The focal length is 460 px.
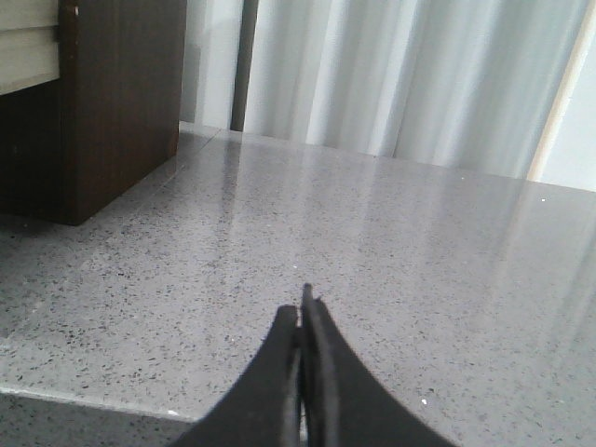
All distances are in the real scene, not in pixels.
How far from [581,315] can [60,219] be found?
42.5cm

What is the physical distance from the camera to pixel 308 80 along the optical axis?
760 millimetres

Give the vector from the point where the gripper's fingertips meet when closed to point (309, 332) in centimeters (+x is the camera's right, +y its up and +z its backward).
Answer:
(0.0, 0.7, 2.1)

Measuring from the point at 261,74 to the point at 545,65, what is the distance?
1.503ft

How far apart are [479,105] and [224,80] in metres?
0.426

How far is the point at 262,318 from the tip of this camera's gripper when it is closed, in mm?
186

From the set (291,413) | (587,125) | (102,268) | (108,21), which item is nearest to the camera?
(291,413)

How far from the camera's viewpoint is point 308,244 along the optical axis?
413 mm

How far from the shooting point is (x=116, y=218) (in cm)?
39.5

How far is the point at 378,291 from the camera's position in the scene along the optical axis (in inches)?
13.93

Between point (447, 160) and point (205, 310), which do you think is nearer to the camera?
point (205, 310)

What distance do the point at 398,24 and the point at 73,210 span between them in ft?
1.865

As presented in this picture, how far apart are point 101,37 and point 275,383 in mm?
350

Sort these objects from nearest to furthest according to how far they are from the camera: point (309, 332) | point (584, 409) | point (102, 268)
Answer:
point (309, 332)
point (584, 409)
point (102, 268)

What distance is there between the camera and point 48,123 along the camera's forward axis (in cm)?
33.8

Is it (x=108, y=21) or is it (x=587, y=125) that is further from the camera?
(x=587, y=125)

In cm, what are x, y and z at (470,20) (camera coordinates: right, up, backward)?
(27.4, 30.1, -72.2)

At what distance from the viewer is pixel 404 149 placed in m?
0.808

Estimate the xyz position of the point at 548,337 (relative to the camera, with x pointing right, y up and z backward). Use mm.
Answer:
(182, -90, -334)

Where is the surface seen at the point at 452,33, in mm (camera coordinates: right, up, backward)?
(248, 283, -731)

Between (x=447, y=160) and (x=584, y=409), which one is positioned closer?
(x=584, y=409)

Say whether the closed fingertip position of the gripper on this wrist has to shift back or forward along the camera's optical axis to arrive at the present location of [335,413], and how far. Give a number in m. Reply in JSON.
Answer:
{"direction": "back", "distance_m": 0.048}

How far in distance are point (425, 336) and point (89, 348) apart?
206 millimetres

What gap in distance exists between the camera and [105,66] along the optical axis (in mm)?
366

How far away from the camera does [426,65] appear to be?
752 mm

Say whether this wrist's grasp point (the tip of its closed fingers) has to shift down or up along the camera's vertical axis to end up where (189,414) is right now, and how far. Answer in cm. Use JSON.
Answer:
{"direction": "down", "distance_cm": 6.4}

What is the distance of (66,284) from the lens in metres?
0.298
